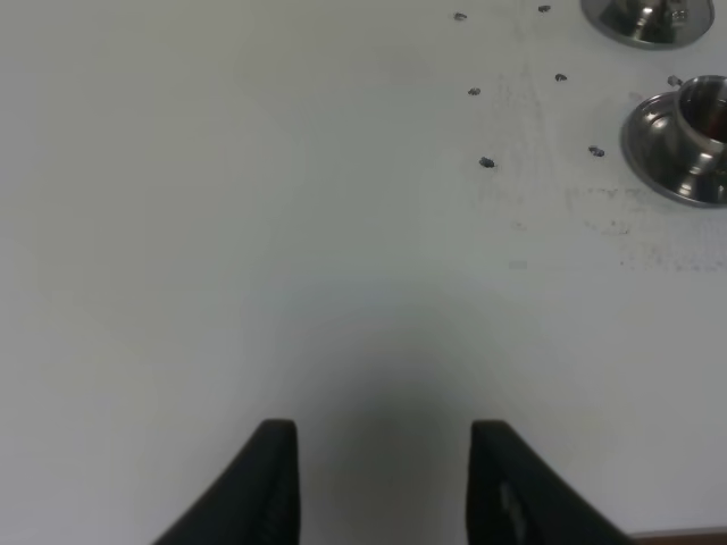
Report the depth value at the spot at x=425, y=75.
Answer: Roughly 42.4 centimetres
Report the depth value at the spot at x=458, y=299.
Answer: Roughly 34.6 centimetres
Report the depth value at the spot at x=682, y=446.
Answer: Roughly 31.2 centimetres
Report the depth value at the spot at x=83, y=149.
Answer: Roughly 38.9 centimetres
Report the depth value at the spot at x=63, y=397.
Answer: Roughly 31.6 centimetres
